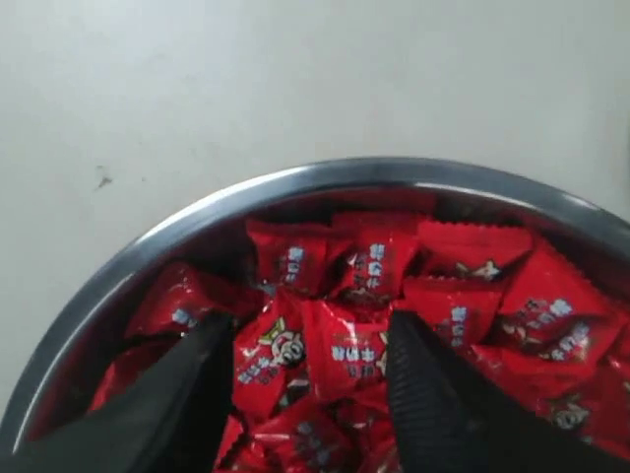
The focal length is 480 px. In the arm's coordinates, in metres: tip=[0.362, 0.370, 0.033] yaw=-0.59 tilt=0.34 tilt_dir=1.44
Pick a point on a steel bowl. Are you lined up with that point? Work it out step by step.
Steel bowl: pixel (204, 234)
Going straight down, the gripper lands at: (324, 316)
Offset right in the picture ≈ -0.033 m
Offset up in the picture ≈ 0.026 m
Picture right, in the arm's axes = (cos(yaw), sin(yaw)) = (cos(-0.59), sin(-0.59)) = (0.831, -0.556)
Picture up, in the arm's axes = (-sin(yaw), cos(yaw)) = (0.556, 0.831)
Move = offset right × picture right + offset up × picture up = -0.033 × (0.831, -0.556) + 0.026 × (0.556, 0.831) = (-0.013, 0.040) m
Goal = tip + move = (0.362, 0.370) + (-0.013, 0.040) = (0.349, 0.410) m
Length of the move = √((-0.013)² + 0.040²) = 0.042 m
Lined up (within 0.02 m)? 0.042 ≥ 0.02, so no
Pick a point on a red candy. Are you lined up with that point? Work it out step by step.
Red candy: pixel (346, 345)
Going straight down, the gripper lands at: (324, 316)
Offset right in the picture ≈ 0.007 m
Offset up in the picture ≈ -0.007 m
Picture right, in the arm's axes = (cos(yaw), sin(yaw)) = (cos(-0.59), sin(-0.59)) = (0.831, -0.556)
Picture up, in the arm's axes = (-sin(yaw), cos(yaw)) = (0.556, 0.831)
Move = offset right × picture right + offset up × picture up = 0.007 × (0.831, -0.556) + (-0.007) × (0.556, 0.831) = (0.002, -0.010) m
Goal = tip + move = (0.362, 0.370) + (0.002, -0.010) = (0.364, 0.360) m
Length of the move = √(0.002² + (-0.010)²) = 0.010 m
Lined up (within 0.02 m)? 0.010 < 0.02, so yes
